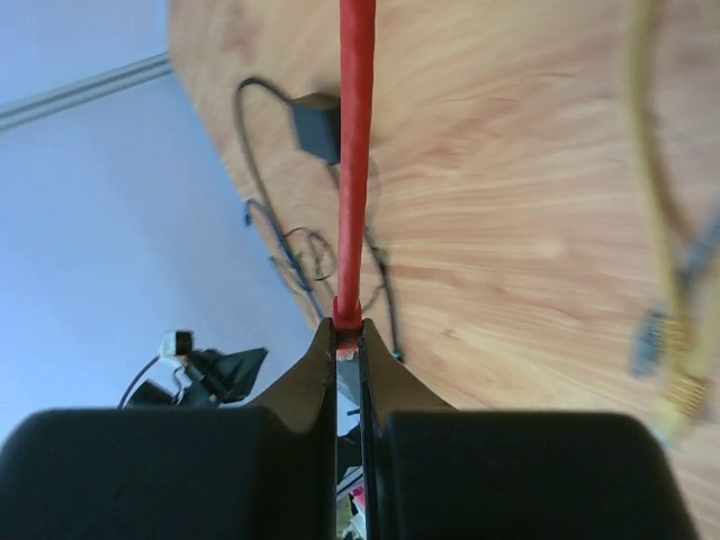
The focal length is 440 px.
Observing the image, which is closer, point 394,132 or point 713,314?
point 713,314

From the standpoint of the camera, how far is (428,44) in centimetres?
24.8

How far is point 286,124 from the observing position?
0.492 meters

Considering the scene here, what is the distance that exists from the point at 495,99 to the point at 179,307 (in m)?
0.830

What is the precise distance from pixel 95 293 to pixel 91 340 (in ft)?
0.306

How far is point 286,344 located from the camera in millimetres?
1008

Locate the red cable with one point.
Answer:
(358, 146)

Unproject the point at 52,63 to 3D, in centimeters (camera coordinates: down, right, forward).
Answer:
(-31.7, -46.9, 66.6)

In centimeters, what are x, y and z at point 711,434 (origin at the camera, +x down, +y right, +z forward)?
(8.3, 17.8, 21.5)

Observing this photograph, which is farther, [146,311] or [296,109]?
[146,311]

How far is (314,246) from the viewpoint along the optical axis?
632 millimetres

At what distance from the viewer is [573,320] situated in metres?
0.258

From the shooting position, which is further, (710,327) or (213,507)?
(710,327)

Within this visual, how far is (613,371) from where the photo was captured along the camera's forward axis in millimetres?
250

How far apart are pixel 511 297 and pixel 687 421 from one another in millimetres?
116

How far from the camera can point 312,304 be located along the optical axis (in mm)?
824

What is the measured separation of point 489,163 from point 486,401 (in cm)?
24.5

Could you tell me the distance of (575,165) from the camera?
0.206m
